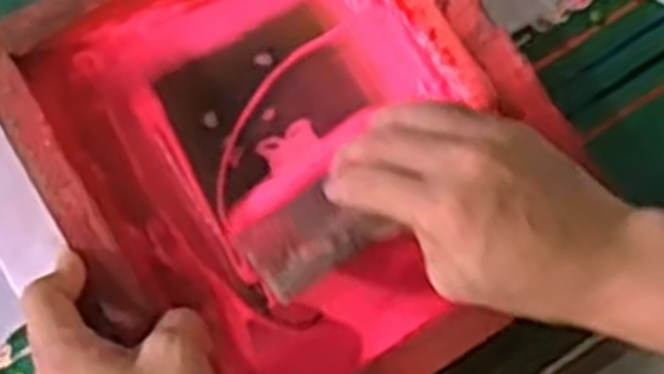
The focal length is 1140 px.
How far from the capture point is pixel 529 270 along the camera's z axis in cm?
48.7

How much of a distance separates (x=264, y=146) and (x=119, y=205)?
0.266 ft

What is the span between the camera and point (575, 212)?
0.496m

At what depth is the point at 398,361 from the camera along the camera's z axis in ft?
1.790

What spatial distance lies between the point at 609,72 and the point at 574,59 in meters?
0.020

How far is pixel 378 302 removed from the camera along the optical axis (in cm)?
58.9

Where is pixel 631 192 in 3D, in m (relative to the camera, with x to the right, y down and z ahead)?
(0.157, 0.003, 0.599)

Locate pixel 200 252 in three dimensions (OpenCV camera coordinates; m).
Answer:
(-0.068, 0.033, 0.593)

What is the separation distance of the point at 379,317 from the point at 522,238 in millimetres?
125

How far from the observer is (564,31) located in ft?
2.022

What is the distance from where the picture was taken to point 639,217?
1.627 ft

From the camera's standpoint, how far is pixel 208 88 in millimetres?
610

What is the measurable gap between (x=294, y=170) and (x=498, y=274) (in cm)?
15.3

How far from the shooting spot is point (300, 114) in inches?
23.98

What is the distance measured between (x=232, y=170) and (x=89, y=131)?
78mm

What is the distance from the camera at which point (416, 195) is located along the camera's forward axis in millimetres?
489

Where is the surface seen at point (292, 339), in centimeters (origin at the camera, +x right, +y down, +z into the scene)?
(-2.0, 7.7, 58.8)
